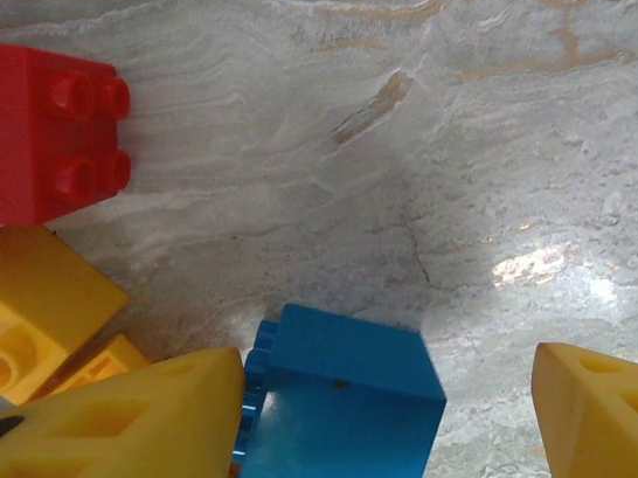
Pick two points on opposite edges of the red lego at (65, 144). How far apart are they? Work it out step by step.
True size ≈ 3.0 cm
Endpoints: (65, 56), (65, 213)
Size in the image = 213 - 56 = 157 px
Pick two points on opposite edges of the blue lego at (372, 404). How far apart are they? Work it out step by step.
True size ≈ 4.1 cm
Endpoints: (247, 388), (441, 413)
Size in the image = √((441 - 247)² + (413 - 388)²) = 196 px
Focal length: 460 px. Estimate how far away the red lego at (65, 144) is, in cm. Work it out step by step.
Depth = focal length × true size / size in the image = 460 × 3.0 / 157 = 8.8 cm
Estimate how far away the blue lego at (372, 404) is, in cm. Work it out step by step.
Depth = focal length × true size / size in the image = 460 × 4.1 / 196 = 9.6 cm
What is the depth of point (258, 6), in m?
0.11
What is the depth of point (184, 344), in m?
0.12
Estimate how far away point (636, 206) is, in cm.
12.5
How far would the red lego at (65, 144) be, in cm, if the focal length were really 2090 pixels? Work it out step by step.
Depth = focal length × true size / size in the image = 2090 × 3.0 / 157 = 39.9 cm
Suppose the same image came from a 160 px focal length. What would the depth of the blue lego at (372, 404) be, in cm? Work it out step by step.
Depth = focal length × true size / size in the image = 160 × 4.1 / 196 = 3.3 cm
